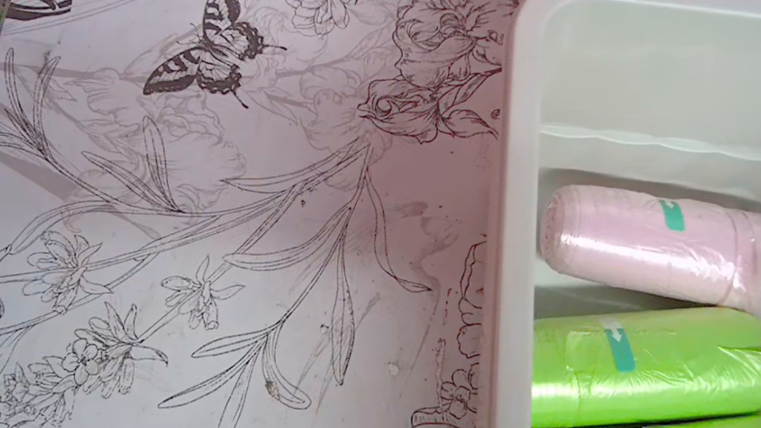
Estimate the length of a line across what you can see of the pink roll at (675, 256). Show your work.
True span ≈ 5.0 cm
Edges: (667, 295), (689, 200)
Span in pixels = √((689 - 667)² + (295 - 200)²) = 98 px
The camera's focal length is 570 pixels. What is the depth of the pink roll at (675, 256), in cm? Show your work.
Depth = focal length · true span / span in pixels = 570 · 5.0 / 98 = 29.1 cm
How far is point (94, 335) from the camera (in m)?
0.315
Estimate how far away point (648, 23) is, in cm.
23.1
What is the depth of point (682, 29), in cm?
23.1
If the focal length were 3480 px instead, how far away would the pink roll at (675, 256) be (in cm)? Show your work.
Depth = focal length · true span / span in pixels = 3480 · 5.0 / 98 = 177.6 cm
